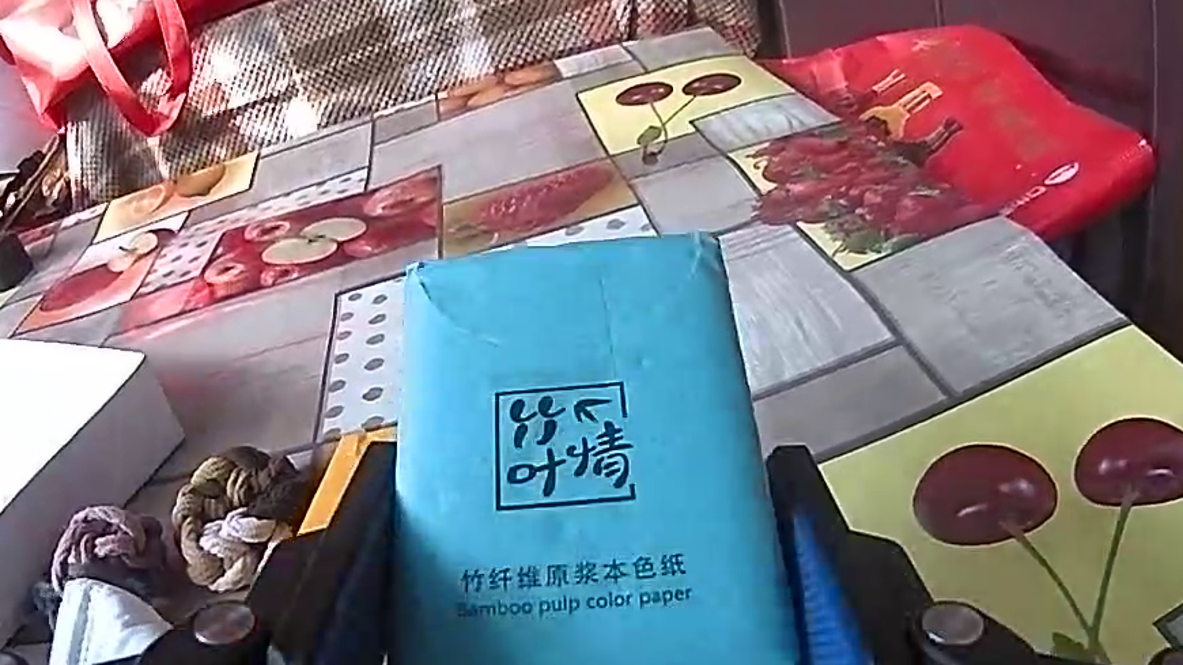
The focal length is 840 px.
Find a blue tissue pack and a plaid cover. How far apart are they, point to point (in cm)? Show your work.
Blue tissue pack: at (586, 548), depth: about 9.7 cm
Plaid cover: at (420, 21), depth: about 78.2 cm
Offset across the image: about 30.1 cm
Depth offset = 78.2 - 9.7 = 68.5 cm
Straight-line distance = sqrt(offset across the image^2 + depth offset^2) = sqrt(30.1^2 + 68.5^2) = 74.8 cm
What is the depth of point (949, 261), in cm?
30.0
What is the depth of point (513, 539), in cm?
9.8
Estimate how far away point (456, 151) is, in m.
0.57
